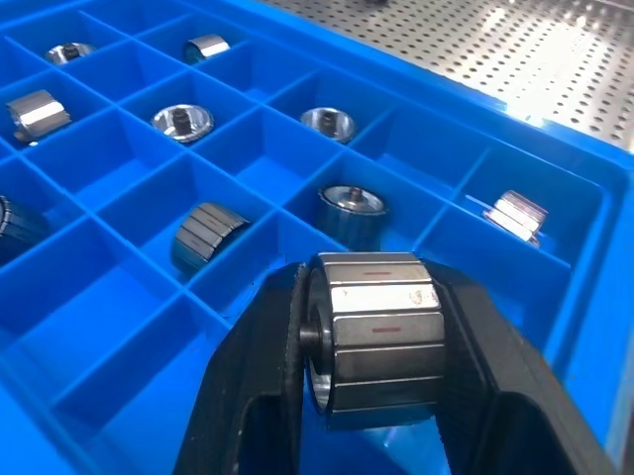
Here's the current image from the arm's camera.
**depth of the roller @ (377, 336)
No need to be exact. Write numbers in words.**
seven centimetres

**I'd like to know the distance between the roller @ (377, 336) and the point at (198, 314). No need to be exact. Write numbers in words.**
nine centimetres

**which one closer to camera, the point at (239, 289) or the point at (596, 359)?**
the point at (596, 359)

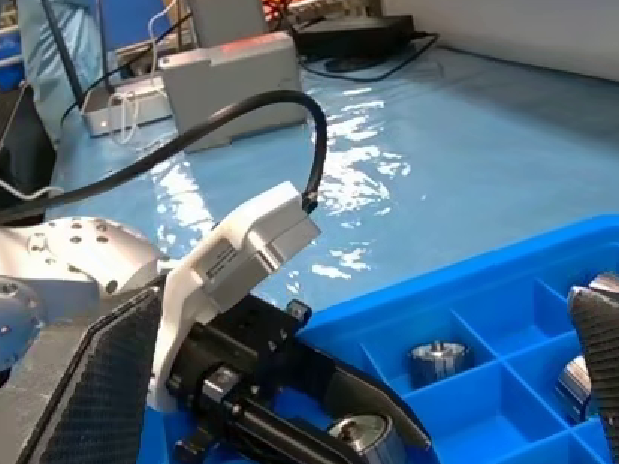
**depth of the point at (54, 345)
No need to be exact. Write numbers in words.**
seven centimetres

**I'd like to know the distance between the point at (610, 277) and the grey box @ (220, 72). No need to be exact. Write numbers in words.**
fifty-eight centimetres

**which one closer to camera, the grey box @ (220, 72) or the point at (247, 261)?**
the point at (247, 261)

